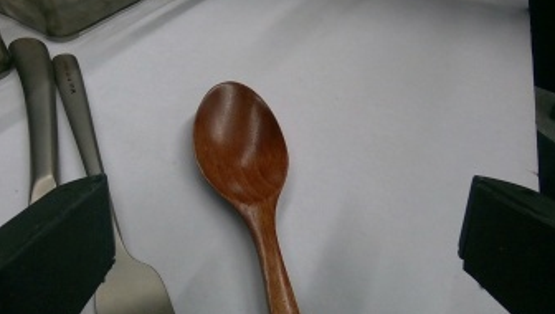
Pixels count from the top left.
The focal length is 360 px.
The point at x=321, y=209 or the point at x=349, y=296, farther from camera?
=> The more distant is the point at x=321, y=209.
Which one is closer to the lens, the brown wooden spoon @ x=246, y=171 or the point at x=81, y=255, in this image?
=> The point at x=81, y=255 is closest.
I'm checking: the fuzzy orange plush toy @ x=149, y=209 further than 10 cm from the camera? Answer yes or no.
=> No fuzzy orange plush toy in view, so I can't say.
